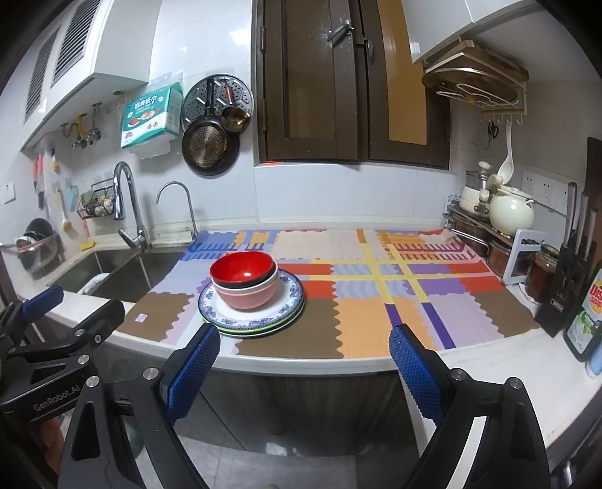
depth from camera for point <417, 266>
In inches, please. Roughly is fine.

approximately 22 in

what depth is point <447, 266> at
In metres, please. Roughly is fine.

approximately 0.55 m

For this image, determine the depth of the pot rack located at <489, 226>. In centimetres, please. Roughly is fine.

approximately 51 cm

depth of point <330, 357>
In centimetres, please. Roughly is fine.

approximately 32 cm

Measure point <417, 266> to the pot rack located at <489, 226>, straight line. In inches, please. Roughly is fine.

approximately 11 in

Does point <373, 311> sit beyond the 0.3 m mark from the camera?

yes

